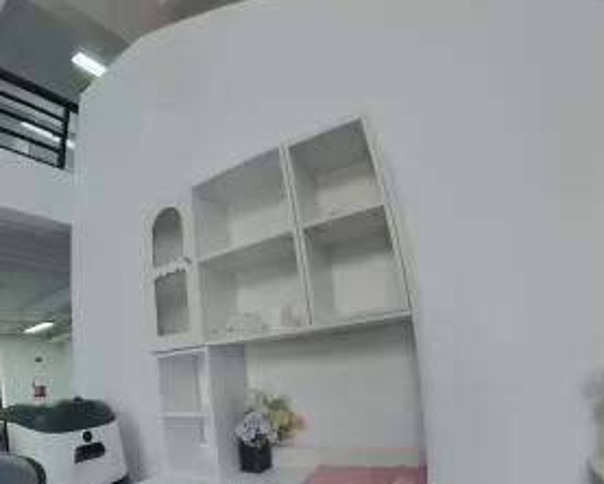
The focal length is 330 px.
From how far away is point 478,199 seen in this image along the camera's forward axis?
3.706 ft

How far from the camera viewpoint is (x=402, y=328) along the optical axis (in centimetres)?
109.8

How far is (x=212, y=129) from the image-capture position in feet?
5.371

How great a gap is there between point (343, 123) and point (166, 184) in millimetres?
989

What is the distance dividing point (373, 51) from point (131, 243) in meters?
1.492

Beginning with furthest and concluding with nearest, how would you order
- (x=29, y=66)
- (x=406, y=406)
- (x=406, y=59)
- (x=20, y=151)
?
(x=29, y=66) > (x=20, y=151) > (x=406, y=59) > (x=406, y=406)

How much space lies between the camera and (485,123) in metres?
1.194

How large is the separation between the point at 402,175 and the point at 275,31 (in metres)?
1.065

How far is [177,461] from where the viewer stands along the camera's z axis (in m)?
1.021

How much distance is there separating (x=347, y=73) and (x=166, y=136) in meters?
0.986

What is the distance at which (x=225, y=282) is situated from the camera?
1286 mm

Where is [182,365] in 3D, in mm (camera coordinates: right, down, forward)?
(-494, 497, 1229)

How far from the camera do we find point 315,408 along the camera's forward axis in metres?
1.109

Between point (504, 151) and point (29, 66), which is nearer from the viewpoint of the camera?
point (504, 151)

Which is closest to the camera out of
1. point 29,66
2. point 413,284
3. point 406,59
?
point 413,284

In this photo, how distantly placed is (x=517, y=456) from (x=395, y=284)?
70.2 centimetres

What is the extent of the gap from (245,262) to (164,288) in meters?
0.335

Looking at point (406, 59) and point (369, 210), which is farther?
point (406, 59)

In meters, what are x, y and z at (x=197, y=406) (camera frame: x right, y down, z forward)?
(-0.439, 0.690, 1.226)

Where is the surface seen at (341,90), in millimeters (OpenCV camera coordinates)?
(174, -647, 1437)

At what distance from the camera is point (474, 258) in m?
1.079

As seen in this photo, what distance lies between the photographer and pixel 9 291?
2.892 m

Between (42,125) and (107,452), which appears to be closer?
(107,452)
